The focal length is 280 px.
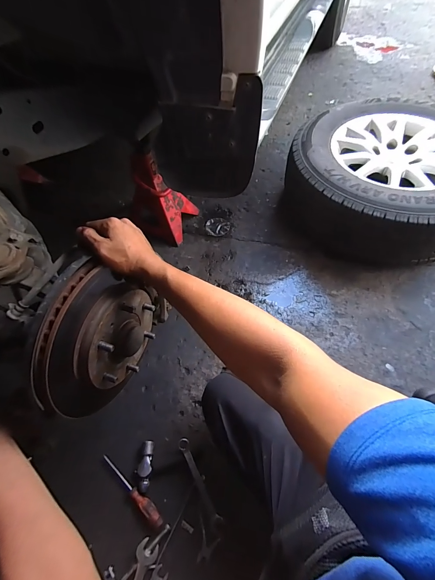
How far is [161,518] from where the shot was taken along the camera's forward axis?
2.182 feet

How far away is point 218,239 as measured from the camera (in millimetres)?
1154

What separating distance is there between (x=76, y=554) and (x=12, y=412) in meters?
0.218

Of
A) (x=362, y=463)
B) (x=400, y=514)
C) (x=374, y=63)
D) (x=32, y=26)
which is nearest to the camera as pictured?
(x=400, y=514)

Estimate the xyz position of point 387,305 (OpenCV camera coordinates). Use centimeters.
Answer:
(56.7, 5.3, 93.2)

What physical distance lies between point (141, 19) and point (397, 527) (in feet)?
2.322

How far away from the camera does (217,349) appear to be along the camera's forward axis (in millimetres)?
353

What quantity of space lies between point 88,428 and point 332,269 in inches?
36.75

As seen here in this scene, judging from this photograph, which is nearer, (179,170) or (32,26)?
(32,26)

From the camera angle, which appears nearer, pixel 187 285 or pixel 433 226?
pixel 187 285

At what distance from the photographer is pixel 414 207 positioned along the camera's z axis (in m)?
0.818

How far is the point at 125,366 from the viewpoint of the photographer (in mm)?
529

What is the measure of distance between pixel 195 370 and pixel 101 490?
37.8 centimetres

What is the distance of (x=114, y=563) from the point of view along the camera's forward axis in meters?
0.634

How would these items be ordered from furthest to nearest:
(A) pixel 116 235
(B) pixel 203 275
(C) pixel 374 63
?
(C) pixel 374 63
(B) pixel 203 275
(A) pixel 116 235

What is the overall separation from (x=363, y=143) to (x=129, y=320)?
1.096 meters

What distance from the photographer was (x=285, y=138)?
4.903 feet

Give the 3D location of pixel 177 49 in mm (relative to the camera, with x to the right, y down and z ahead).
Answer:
(-73, -431, 502)

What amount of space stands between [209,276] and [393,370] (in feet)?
2.177

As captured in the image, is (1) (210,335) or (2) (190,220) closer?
(1) (210,335)

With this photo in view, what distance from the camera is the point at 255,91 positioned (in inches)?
20.44

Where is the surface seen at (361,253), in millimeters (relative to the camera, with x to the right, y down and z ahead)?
(522, -134, 1013)

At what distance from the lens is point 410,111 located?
107.2 cm
